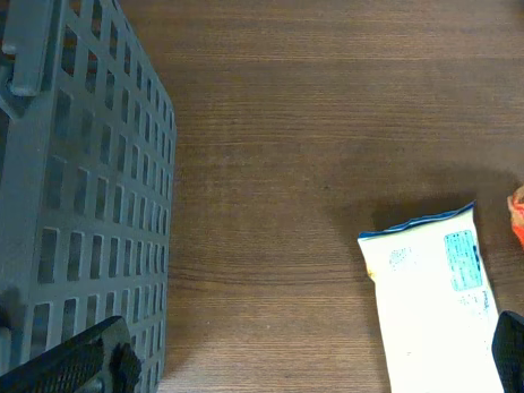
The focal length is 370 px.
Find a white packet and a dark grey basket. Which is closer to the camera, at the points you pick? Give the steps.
White packet: pixel (424, 267), depth ≈ 38.1 cm
Dark grey basket: pixel (78, 267), depth ≈ 21.5 cm
Depths: 21.5 < 38.1
Closer to the camera: dark grey basket
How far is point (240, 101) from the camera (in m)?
0.448
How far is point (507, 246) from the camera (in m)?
0.416
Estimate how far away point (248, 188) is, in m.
0.429
